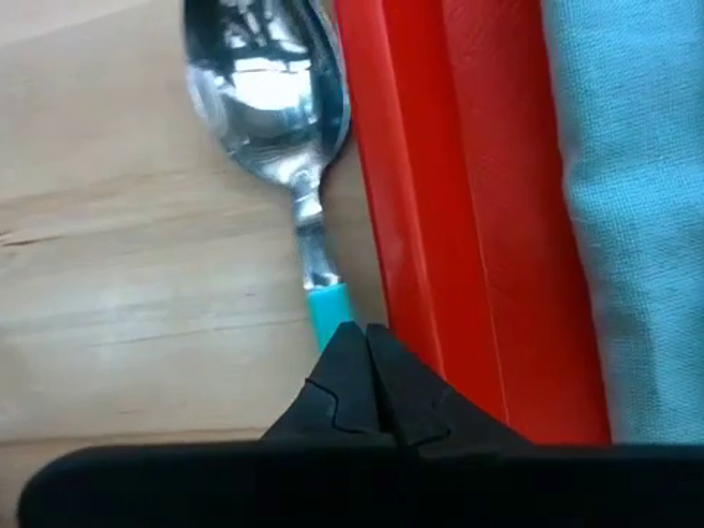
Depth check: which is nearer the camera, the spot at pixel (231, 364) or the spot at pixel (247, 75)?
=> the spot at pixel (247, 75)
depth of the spot at pixel (238, 131)
=> 116 mm
Estimate the distance between the camera and the spot at pixel (307, 154).
=> 117 mm
Need to know the nearer one: the spot at pixel (90, 332) or the spot at pixel (461, 123).
=> the spot at pixel (461, 123)
The spot at pixel (572, 282) — depth?
=> 111 mm
What's the straight distance from the spot at pixel (461, 123) over to the spot at pixel (572, 282)?
=> 45 mm
